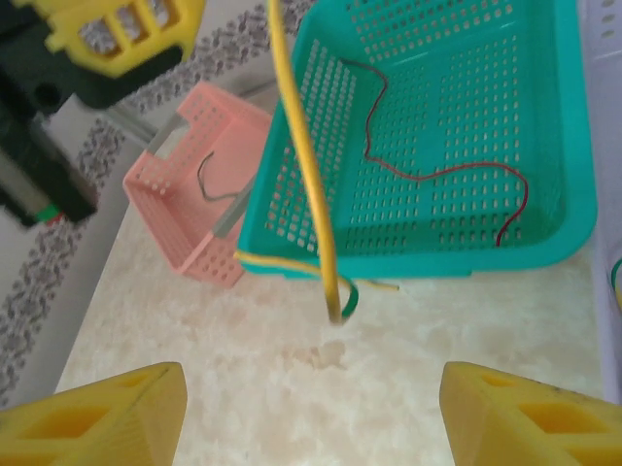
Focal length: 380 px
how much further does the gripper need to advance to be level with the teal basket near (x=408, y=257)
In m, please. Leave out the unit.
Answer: 0.144
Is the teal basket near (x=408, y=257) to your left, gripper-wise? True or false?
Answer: false
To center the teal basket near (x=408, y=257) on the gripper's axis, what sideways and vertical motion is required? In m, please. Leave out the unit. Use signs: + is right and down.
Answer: 0.062, 0.045
